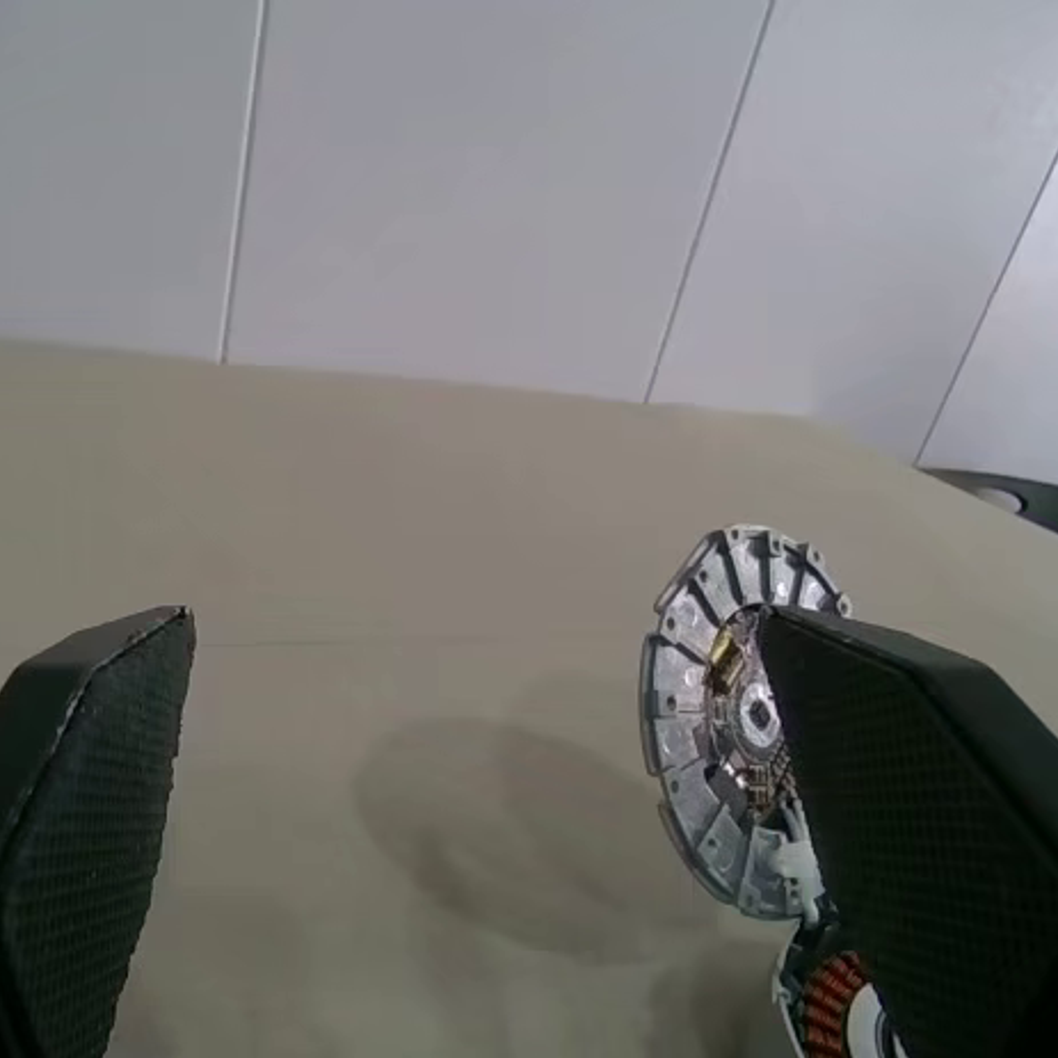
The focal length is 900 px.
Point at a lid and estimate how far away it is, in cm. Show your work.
Location: (734, 821)
Endpoints: (719, 899), (756, 526)
Apparent size = sqrt((756 - 719)**2 + (899 - 526)**2) = 375 px
Actual size ~ 8.8 cm
Depth = focal length * actual size / apparent size = 900 * 8.8 / 375 = 21.1 cm
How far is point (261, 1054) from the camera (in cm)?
18.0
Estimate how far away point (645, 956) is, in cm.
22.4
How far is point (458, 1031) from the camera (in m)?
0.195
